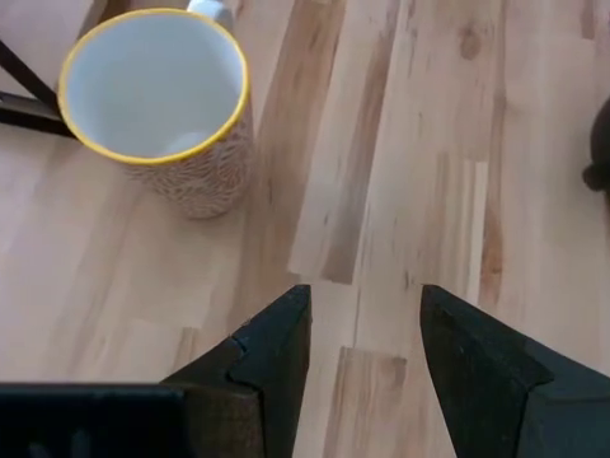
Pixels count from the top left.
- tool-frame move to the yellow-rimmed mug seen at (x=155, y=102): 12cm to the left, 4cm up and 16cm forward.
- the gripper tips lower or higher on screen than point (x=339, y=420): Higher.
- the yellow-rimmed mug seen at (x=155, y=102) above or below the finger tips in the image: Above.
